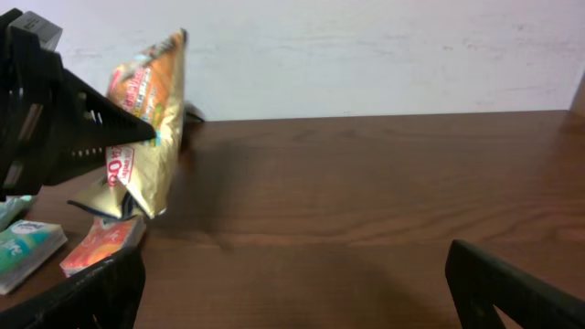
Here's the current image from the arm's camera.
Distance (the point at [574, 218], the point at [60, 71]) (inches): 20
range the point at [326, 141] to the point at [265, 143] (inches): 4
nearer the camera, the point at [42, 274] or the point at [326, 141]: point at [42, 274]
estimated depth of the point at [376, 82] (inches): 23
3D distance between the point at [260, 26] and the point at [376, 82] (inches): 10
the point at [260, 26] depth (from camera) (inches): 21
